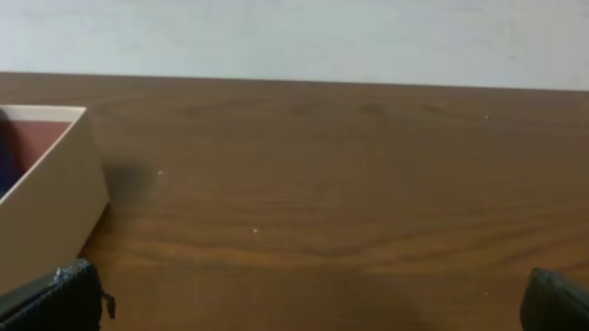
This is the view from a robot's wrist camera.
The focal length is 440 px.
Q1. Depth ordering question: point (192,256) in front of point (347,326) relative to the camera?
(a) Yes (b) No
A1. (b) No

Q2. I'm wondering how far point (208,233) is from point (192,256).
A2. 27 millimetres

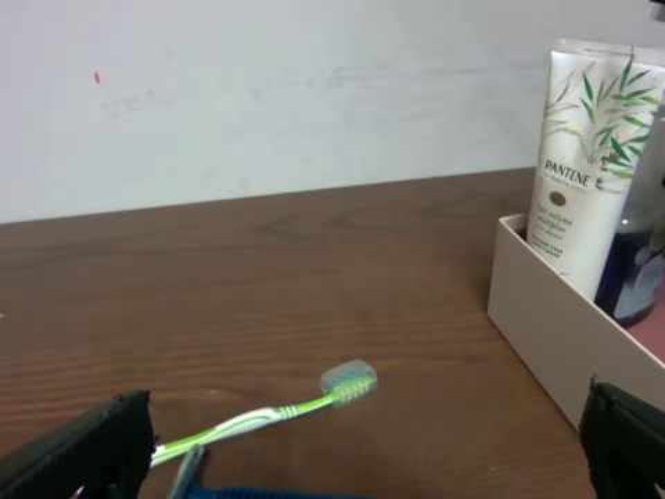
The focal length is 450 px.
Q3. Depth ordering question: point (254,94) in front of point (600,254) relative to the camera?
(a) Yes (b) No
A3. (b) No

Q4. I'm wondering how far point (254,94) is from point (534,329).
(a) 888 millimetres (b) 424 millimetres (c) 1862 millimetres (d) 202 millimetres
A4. (b) 424 millimetres

